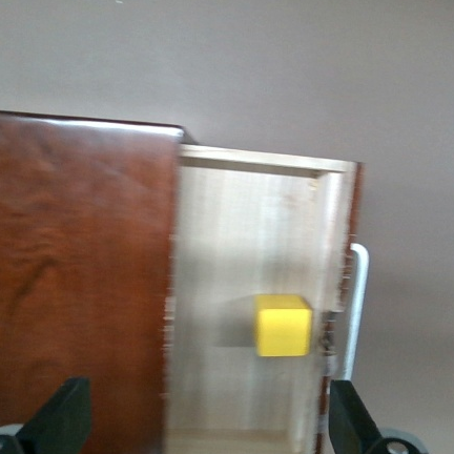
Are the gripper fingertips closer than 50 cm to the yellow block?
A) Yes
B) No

A) Yes

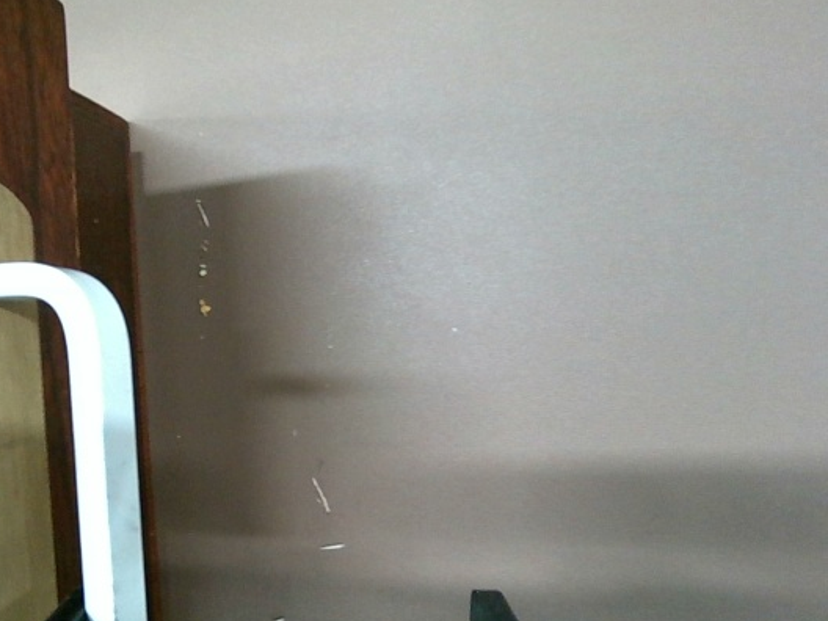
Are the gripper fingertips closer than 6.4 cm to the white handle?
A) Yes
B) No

B) No

